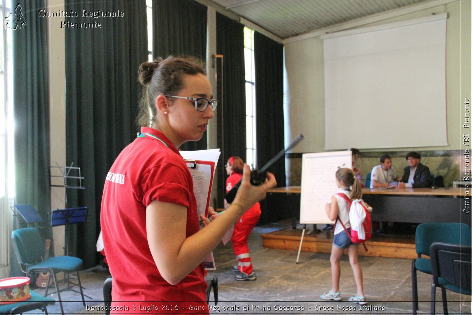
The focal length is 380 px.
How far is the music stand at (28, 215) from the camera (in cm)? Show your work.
Endpoints: (16, 204), (38, 222)
Physical size ≈ 31.9 cm
Size in pixels = √((38 - 16)² + (222 - 204)²) = 28 px
Depth = focal length × physical size / size in pixels = 380 × 31.9 / 28 = 432.9 cm
